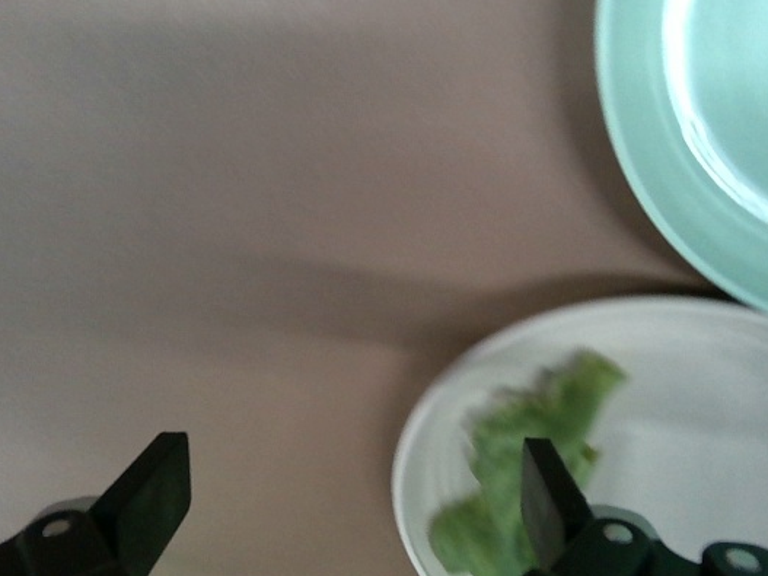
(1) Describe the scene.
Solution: A white plate holding a leafy green piece that looks like lettuce sits at the lower right of a plain beige-grey surface. Part of a shiny mint-green dish is visible at the upper right. Two black gripper fingers reach in from the bottom of the view.
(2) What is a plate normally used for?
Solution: It is normally used for serving and holding food.
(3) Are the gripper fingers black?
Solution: Yes, the gripper fingers are black.
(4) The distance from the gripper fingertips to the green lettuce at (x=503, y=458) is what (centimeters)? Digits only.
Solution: 7.7
